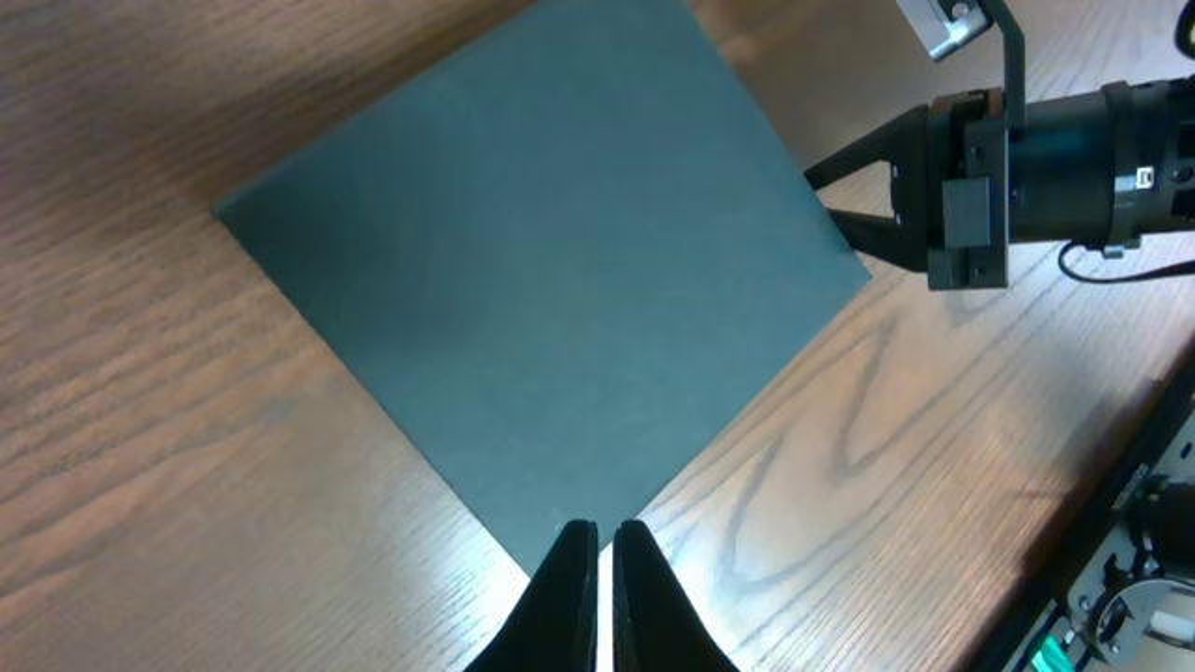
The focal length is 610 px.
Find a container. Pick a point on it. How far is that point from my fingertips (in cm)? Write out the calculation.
Where the fingertips would meet: pixel (596, 552), depth ≈ 9.5 cm
Container: pixel (542, 280), depth ≈ 22.9 cm
Ahead = object depth - fingertip depth = 22.9 - 9.5 = 13.4 cm
Right of the fingertips ≈ -2.2 cm
Down from the fingertips ≈ -5.5 cm
Straight-line distance = sqrt(ahead^2 + right^2 + down^2) = sqrt(13.4^2 + (-2.2)^2 + (-5.5)^2) = 14.7 cm
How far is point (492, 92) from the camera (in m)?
0.227
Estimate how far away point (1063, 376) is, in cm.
43.2
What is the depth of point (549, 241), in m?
0.231
